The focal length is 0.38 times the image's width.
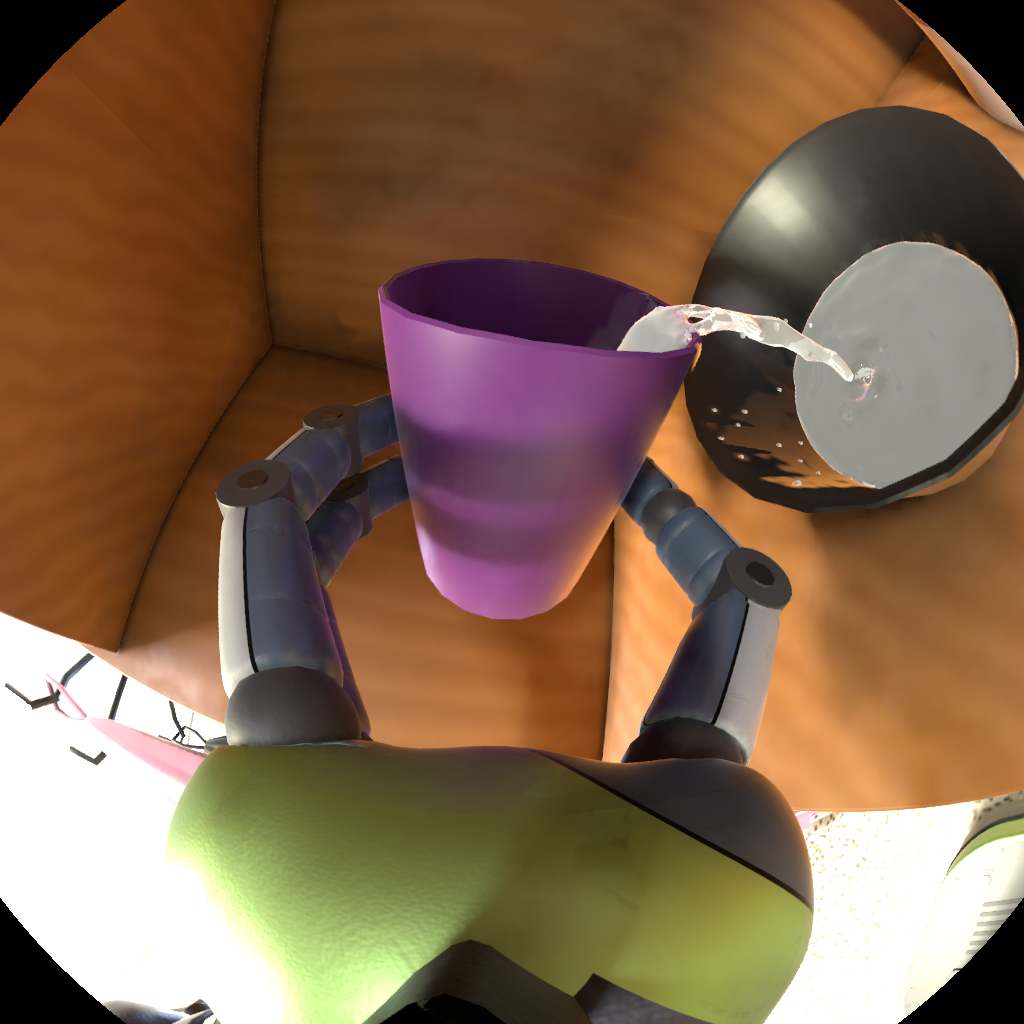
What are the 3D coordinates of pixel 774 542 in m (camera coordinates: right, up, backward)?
(0.107, -0.012, -0.133)

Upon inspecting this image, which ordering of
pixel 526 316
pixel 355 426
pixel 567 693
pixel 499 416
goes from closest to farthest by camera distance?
pixel 499 416 < pixel 355 426 < pixel 526 316 < pixel 567 693

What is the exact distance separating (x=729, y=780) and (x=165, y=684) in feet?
0.831

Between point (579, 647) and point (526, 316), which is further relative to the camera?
point (579, 647)

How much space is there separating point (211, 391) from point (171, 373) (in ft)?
0.161

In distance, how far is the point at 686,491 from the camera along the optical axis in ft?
0.666

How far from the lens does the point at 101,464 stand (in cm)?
11.0

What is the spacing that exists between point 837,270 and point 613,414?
0.137m

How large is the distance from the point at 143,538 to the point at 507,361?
0.801ft

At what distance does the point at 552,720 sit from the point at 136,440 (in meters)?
0.285

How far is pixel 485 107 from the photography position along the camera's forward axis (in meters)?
0.114

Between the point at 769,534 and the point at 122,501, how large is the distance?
0.317 m

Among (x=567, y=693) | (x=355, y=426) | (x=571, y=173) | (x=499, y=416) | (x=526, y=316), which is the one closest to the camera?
(x=499, y=416)

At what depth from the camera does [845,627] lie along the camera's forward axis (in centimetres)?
9.0

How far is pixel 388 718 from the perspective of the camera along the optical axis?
0.179 meters

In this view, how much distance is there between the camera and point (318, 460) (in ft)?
0.267

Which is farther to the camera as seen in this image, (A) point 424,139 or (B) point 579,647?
(B) point 579,647

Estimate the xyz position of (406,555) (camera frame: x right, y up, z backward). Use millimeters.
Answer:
(-63, -26, -223)

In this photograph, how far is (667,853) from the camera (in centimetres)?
2.3

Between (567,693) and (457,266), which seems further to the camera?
(567,693)

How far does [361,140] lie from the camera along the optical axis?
12.7cm

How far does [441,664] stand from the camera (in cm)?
20.1

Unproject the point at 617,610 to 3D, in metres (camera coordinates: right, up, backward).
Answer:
(0.069, -0.065, -0.242)
